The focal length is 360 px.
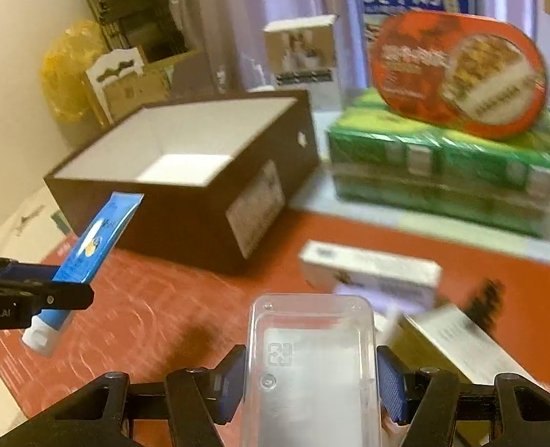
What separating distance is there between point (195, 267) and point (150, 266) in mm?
67

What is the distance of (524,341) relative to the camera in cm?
24.8

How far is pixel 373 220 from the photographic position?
0.418 metres

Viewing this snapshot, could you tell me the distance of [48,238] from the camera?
1170 millimetres

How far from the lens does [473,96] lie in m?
0.327

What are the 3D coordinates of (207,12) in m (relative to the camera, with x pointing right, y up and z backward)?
(-0.391, 1.160, -1.751)

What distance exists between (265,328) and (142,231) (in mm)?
336

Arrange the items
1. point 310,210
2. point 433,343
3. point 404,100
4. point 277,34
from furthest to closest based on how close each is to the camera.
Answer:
1. point 277,34
2. point 310,210
3. point 404,100
4. point 433,343

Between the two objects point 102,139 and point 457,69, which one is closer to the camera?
point 457,69

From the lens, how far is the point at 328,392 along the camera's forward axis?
111 millimetres

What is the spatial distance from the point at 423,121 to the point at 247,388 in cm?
36.7

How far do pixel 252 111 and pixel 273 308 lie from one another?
1.497 feet

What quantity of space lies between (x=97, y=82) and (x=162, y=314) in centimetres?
145.5

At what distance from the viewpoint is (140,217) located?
1.329ft

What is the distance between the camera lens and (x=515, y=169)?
30.6 centimetres

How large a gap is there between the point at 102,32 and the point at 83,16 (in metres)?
0.205

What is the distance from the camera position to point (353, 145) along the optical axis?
402mm

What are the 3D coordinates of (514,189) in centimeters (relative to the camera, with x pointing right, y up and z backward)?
(24.2, 4.1, -31.7)

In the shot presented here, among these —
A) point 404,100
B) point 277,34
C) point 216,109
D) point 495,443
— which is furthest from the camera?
point 277,34

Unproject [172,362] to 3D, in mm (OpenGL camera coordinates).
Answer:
(-99, -127, -319)

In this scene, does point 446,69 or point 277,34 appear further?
point 277,34

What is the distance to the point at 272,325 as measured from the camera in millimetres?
129

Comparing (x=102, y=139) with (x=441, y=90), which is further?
(x=102, y=139)
